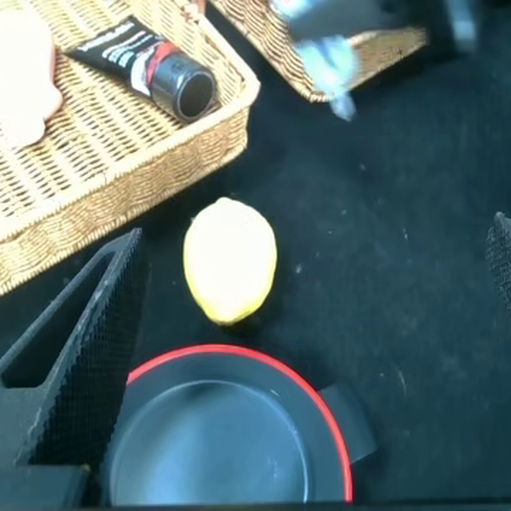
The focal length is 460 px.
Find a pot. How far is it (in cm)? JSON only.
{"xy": [219, 440], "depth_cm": 29.9}
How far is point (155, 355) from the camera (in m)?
0.315
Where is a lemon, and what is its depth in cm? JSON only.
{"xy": [230, 261], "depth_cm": 29.9}
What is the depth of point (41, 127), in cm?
34.7
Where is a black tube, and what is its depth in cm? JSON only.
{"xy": [151, 64], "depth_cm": 35.6}
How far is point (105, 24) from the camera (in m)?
0.418
